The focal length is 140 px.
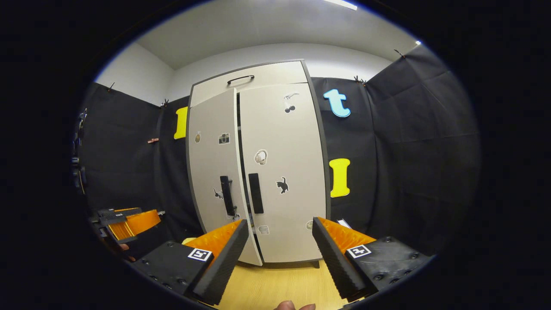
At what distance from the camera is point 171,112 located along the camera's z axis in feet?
3.252

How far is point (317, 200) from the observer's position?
1.376ft

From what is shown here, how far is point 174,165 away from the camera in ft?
3.151

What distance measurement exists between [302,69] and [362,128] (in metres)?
0.772

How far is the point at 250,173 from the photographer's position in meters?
0.441

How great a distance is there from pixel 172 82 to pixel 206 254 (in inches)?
77.78

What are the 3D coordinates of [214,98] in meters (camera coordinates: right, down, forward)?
(-0.231, -0.254, 0.434)

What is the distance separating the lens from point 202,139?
0.450m

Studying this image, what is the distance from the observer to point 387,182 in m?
0.793

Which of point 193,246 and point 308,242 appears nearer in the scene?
point 193,246

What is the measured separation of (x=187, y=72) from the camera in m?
1.080

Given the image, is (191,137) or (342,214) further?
(342,214)

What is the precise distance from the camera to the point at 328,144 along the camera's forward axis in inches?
37.90

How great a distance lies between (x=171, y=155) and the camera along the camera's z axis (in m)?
0.966

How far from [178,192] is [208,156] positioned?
87.5cm

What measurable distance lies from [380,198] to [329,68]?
1.428 m

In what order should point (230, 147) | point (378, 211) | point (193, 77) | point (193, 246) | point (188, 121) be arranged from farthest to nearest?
point (193, 77) → point (378, 211) → point (188, 121) → point (230, 147) → point (193, 246)

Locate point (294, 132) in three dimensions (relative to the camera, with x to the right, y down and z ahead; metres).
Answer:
(0.057, -0.096, 0.438)

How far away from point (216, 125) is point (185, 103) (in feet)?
3.152

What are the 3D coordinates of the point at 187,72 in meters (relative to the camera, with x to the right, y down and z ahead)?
(-1.069, -1.156, 1.079)

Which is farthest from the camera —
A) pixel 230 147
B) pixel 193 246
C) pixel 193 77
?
pixel 193 77

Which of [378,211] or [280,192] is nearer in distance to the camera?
[280,192]

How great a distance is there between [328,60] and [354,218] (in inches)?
68.01
